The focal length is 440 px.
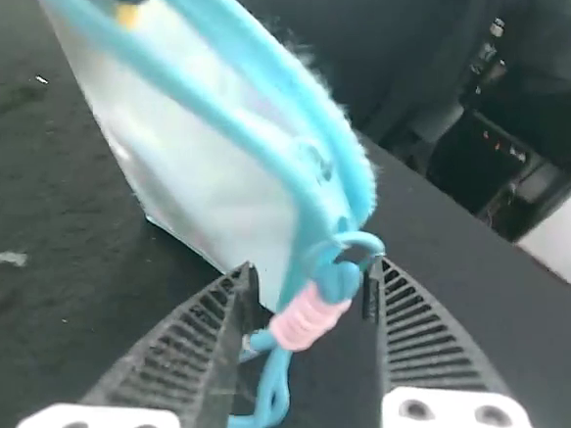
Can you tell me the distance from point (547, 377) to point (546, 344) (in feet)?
0.115

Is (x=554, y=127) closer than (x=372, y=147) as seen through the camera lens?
No

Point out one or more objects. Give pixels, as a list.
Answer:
- pouch [210,161]

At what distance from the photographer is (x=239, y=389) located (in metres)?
0.250

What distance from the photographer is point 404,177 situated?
460 millimetres

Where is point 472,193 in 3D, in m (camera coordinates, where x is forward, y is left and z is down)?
(1.408, -0.593, -0.065)

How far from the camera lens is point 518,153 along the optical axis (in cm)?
126.6

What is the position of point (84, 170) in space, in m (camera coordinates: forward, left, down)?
(0.308, 0.138, -0.030)

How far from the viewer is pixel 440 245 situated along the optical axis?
1.338 feet

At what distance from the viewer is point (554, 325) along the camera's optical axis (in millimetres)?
397

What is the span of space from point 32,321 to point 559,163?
1.332 meters

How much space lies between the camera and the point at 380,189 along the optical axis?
428 mm

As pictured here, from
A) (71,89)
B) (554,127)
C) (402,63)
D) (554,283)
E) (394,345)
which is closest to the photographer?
(394,345)

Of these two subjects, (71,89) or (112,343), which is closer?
(112,343)

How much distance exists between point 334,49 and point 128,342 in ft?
1.777

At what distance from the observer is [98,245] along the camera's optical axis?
274 mm

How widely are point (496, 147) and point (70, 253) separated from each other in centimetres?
129.9

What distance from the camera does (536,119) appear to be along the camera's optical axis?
118.6cm
